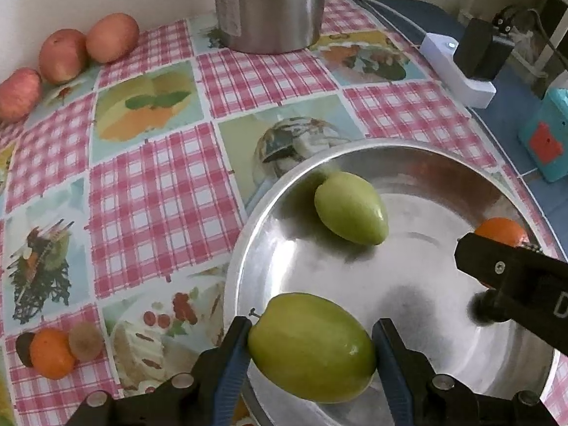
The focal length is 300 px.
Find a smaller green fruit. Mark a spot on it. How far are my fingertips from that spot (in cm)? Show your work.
Where the fingertips would meet: at (308, 323), depth ≈ 13.1 cm
Smaller green fruit: at (351, 208), depth ≈ 17.4 cm
Ahead = object depth - fingertip depth = 17.4 - 13.1 = 4.3 cm
Right of the fingertips ≈ 2.5 cm
Down from the fingertips ≈ -5.6 cm
Distance = √(ahead² + right² + down²) = √(4.3² + 2.5² + (-5.6)²) = 7.5 cm
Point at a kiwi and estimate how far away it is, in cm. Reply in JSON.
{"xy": [85, 341], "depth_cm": 14.1}
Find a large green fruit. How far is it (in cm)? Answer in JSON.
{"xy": [311, 355], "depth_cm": 9.1}
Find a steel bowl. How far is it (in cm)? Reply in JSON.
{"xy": [402, 154], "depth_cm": 19.9}
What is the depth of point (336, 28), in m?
0.31
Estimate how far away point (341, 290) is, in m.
0.19
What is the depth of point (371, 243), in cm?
18.5
